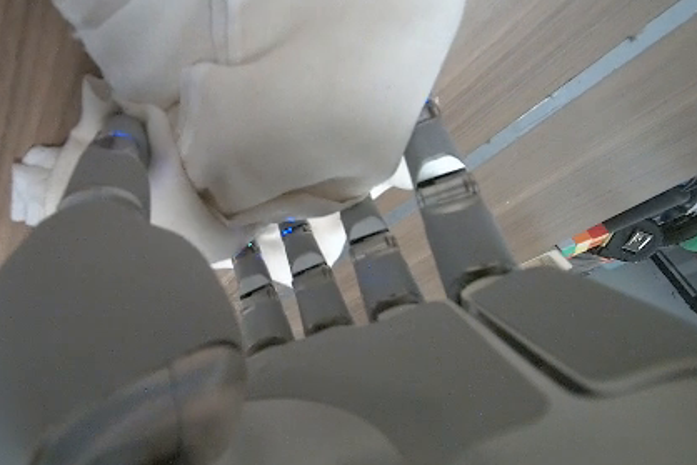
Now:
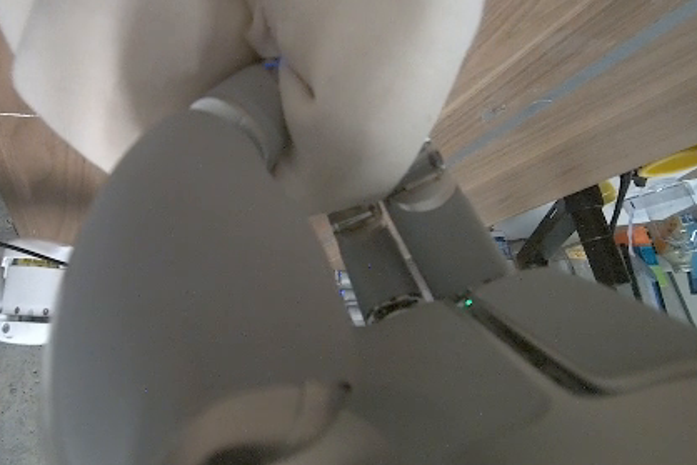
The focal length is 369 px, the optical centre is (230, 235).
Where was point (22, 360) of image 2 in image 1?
out of view
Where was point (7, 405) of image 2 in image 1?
out of view
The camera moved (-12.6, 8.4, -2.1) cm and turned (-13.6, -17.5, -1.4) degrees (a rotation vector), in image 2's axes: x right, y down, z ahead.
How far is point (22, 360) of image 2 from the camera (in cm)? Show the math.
Same point in image 1: out of view, so can't triangulate
Depth by eye ≈ 67.9 cm
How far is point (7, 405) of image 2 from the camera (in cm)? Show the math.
Same point in image 1: out of view, so can't triangulate
Depth by eye ≈ 65.8 cm
